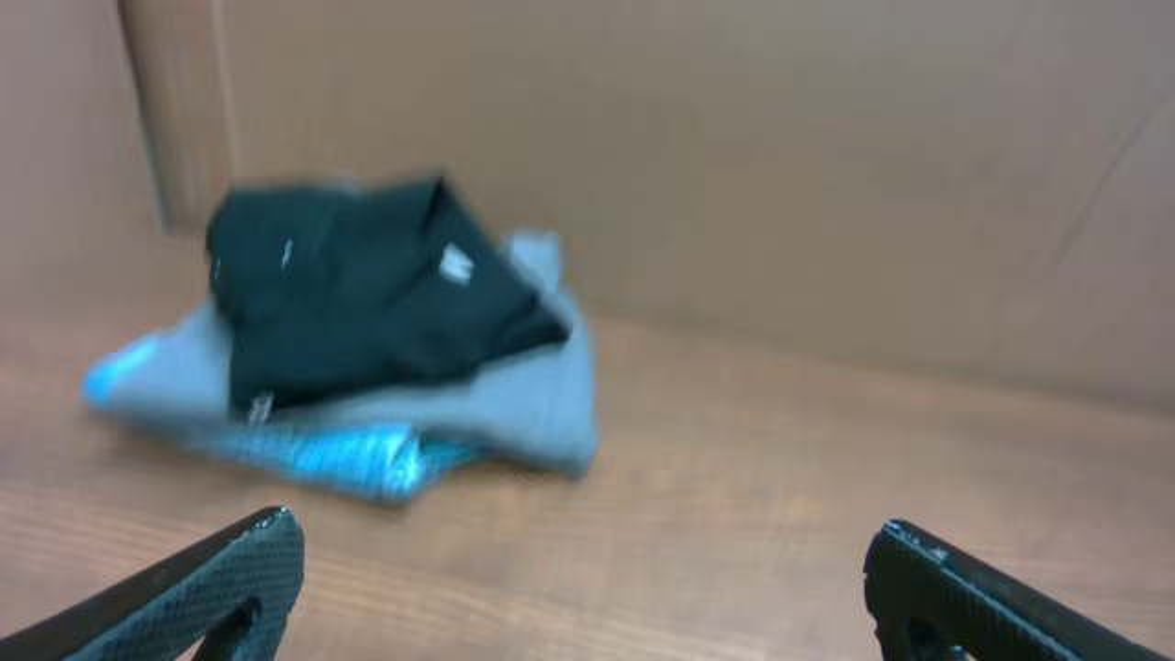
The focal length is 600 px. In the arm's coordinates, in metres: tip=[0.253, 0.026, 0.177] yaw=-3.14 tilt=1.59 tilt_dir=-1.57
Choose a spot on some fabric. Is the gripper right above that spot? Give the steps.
Fabric: at (516, 414)
Spot straight below the gripper: below the image
Offset right in the image: about -0.023 m
Offset up in the image: about 0.237 m
Image right, in the arm's axes = (cos(yaw), sin(yaw)) = (cos(-3.14), sin(-3.14)) = (-1.000, -0.002)
Image up, in the arm's axes = (-sin(yaw), cos(yaw)) = (0.002, -1.000)
Move = offset right * image right + offset up * image up = -0.023 * (-1.000, -0.002) + 0.237 * (0.002, -1.000) = (0.023, -0.237) m
Target = tip + move = (0.253, 0.026) + (0.023, -0.237) = (0.276, -0.211) m
Distance to move = sqrt(0.023^2 + (-0.237)^2) = 0.238 m
Lined up (within 0.02 m)? 0.238 >= 0.02, so no
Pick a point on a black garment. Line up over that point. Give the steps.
Black garment: at (373, 296)
Spot straight below the gripper: below the image
Offset right in the image: about -0.120 m
Offset up in the image: about 0.268 m
Image right, in the arm's axes = (cos(yaw), sin(yaw)) = (cos(-3.14), sin(-3.14)) = (-1.000, -0.002)
Image up, in the arm's axes = (-sin(yaw), cos(yaw)) = (0.002, -1.000)
Move = offset right * image right + offset up * image up = -0.120 * (-1.000, -0.002) + 0.268 * (0.002, -1.000) = (0.121, -0.268) m
Target = tip + move = (0.253, 0.026) + (0.121, -0.268) = (0.374, -0.242) m
Distance to move = sqrt(0.121^2 + (-0.268)^2) = 0.294 m
Already lined up (within 0.02 m)? 0.294 >= 0.02, so no
